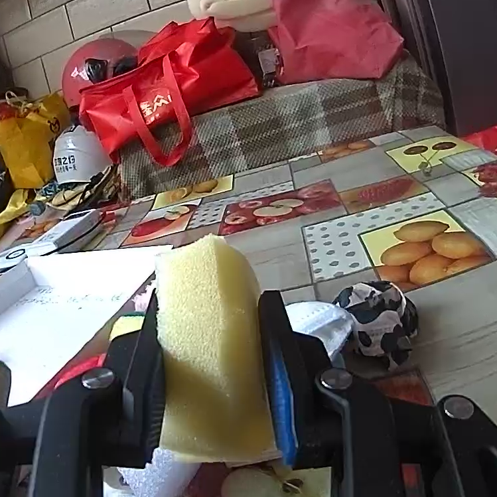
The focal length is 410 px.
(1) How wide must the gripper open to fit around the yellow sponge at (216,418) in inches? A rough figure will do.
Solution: 1 inch
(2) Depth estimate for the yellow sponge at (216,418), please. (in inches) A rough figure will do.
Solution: 3 inches
